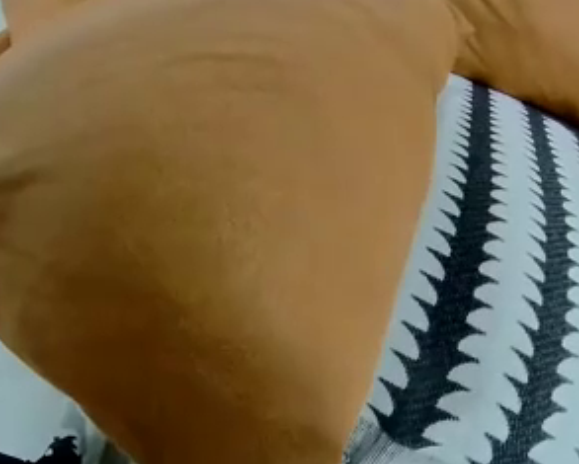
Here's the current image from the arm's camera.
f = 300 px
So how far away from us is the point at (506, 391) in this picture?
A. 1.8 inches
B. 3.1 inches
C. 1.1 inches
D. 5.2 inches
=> D.
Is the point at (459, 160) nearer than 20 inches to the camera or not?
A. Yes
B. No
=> A.
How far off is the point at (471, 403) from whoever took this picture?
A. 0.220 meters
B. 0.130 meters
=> B.
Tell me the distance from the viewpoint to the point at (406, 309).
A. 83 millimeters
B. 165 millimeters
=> B.
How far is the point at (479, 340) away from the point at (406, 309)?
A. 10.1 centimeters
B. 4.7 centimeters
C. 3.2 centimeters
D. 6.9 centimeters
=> B.
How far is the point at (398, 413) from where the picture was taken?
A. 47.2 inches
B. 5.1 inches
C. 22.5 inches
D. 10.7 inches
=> B.
